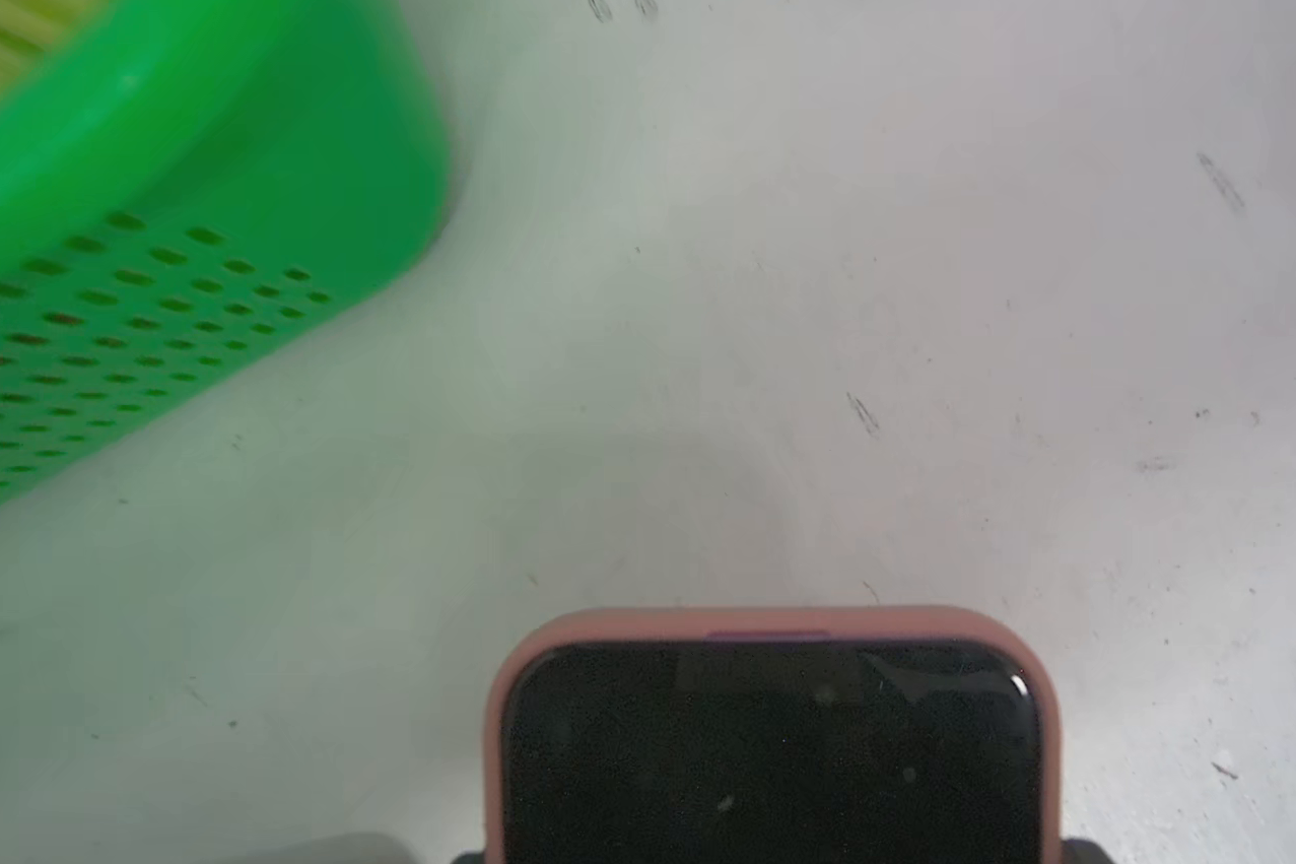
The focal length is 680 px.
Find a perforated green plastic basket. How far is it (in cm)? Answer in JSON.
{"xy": [198, 185], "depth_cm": 10.8}
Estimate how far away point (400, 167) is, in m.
0.144
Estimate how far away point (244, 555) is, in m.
0.174
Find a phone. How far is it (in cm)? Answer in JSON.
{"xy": [773, 790], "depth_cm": 8.2}
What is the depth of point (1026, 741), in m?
0.081
